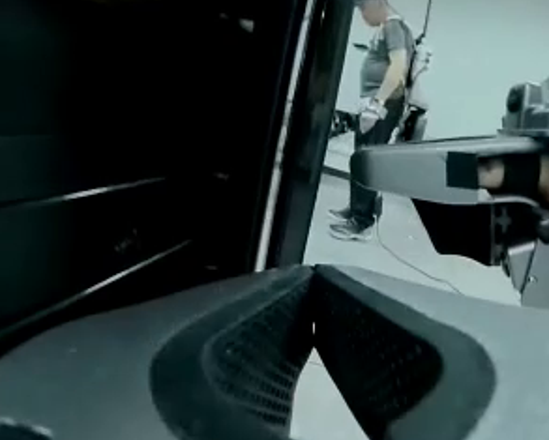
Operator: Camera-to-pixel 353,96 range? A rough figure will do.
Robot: 10ft.
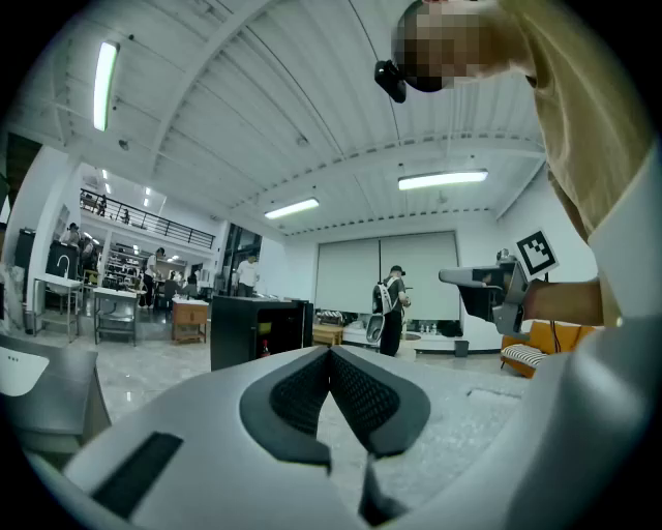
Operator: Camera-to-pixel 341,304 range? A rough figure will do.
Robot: 13ft.
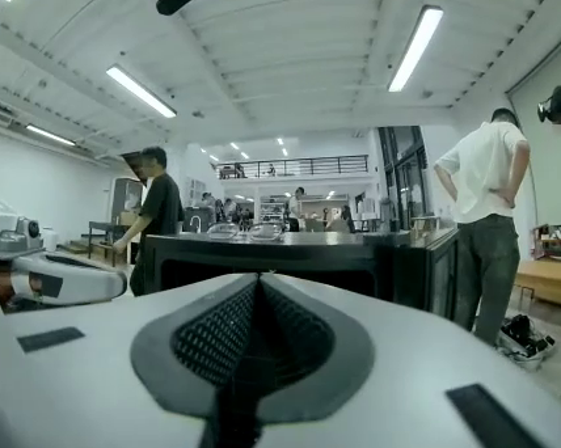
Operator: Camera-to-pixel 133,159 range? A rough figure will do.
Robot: 13ft.
